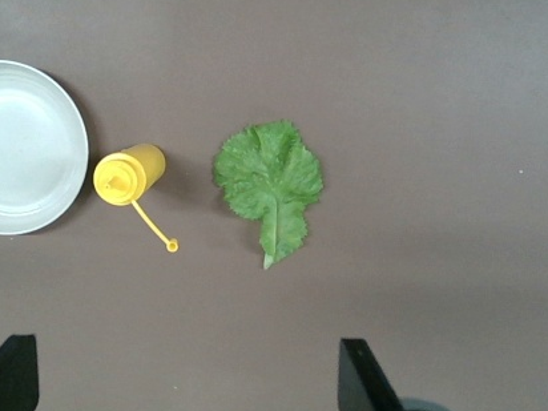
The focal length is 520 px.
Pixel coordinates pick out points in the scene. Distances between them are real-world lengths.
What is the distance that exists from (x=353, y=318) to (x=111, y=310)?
29.3cm

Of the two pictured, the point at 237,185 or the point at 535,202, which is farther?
the point at 535,202

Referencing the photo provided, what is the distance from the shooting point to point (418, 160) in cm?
60.8

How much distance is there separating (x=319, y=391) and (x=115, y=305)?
0.896ft

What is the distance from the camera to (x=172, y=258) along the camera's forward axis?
2.015ft

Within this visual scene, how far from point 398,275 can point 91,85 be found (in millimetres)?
424

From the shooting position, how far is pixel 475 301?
647 millimetres

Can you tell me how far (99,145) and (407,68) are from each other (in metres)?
0.364

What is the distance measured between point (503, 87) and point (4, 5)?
1.883 feet

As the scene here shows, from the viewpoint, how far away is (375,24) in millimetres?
573

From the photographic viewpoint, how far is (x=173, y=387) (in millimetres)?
647

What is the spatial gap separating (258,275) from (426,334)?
0.215m

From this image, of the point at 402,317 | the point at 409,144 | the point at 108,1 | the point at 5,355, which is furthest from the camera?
the point at 402,317

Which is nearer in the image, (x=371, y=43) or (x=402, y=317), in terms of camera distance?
(x=371, y=43)

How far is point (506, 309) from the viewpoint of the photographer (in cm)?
65.2

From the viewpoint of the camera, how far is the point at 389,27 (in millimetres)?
574

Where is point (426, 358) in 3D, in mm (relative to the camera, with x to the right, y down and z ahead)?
(183, 184, 659)

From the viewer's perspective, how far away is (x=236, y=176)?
1.924ft

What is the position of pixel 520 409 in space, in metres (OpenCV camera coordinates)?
(0.301, 0.248, 0.680)

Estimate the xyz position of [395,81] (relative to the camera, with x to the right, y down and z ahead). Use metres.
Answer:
(0.137, -0.141, 0.587)

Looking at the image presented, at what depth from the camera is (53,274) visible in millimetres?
609

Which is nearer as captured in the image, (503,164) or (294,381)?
(503,164)

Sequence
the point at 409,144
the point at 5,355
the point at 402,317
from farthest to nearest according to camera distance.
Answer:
the point at 402,317 → the point at 409,144 → the point at 5,355
